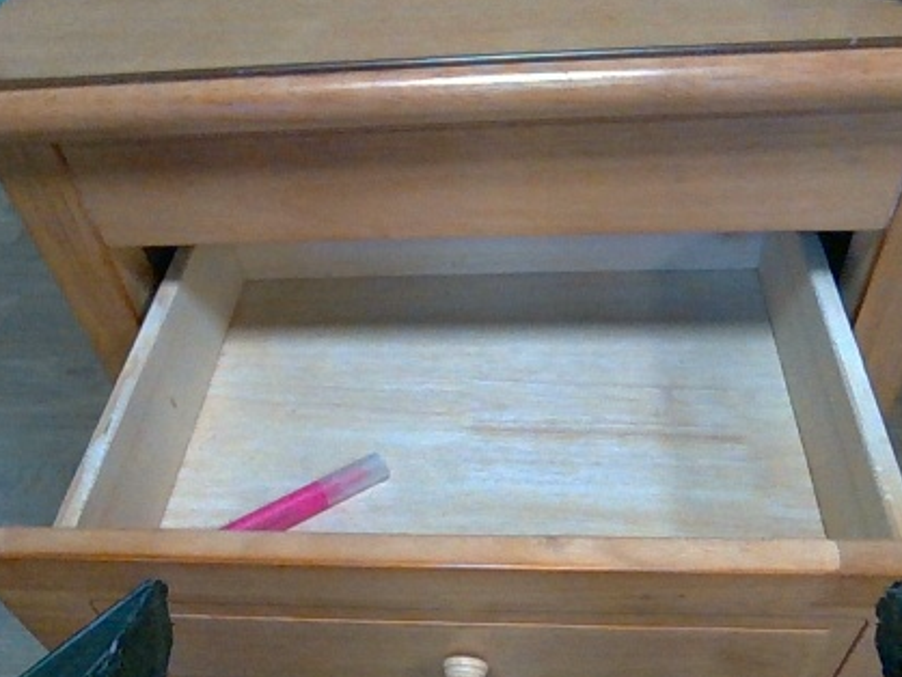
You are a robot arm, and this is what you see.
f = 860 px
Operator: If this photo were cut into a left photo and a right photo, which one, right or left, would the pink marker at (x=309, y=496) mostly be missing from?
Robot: right
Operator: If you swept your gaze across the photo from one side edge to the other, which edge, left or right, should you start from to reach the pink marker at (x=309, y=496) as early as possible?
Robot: left
